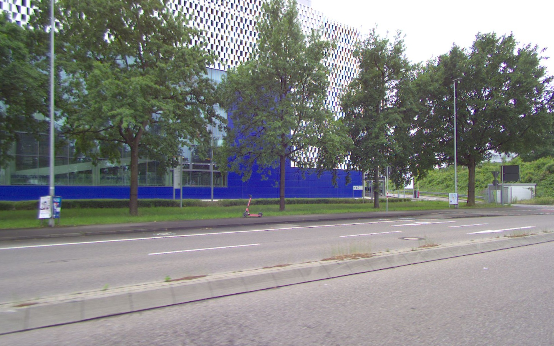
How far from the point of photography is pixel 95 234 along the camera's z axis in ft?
37.4

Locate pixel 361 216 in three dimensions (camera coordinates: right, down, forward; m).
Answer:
(4.75, 2.33, 18.54)

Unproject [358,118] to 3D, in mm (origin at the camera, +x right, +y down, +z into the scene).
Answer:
(6589, -4240, 26830)

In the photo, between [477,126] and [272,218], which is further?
[477,126]

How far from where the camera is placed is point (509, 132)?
90.7 ft

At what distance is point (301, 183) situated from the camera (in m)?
50.7

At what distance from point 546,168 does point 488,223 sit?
4712cm

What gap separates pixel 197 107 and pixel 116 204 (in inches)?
426

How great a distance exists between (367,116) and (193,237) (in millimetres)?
21353

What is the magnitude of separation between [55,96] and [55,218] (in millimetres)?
6166

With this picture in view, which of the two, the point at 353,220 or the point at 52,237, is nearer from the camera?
the point at 52,237

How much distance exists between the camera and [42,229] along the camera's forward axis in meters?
11.8

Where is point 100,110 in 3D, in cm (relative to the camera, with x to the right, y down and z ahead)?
(-837, -282, 1552)

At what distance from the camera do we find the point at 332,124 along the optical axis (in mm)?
25732

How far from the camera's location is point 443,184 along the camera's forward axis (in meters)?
77.5

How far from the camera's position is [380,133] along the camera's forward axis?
24.5 m

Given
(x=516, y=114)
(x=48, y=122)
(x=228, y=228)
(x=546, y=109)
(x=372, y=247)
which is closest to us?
(x=372, y=247)

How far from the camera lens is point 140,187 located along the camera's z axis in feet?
126

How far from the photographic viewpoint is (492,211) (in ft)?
72.4

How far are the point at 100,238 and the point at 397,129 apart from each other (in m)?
27.5

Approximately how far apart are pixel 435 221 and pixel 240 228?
29.2 ft

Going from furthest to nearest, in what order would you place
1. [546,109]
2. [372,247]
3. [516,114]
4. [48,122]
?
[516,114]
[546,109]
[48,122]
[372,247]

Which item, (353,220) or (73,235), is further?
(353,220)
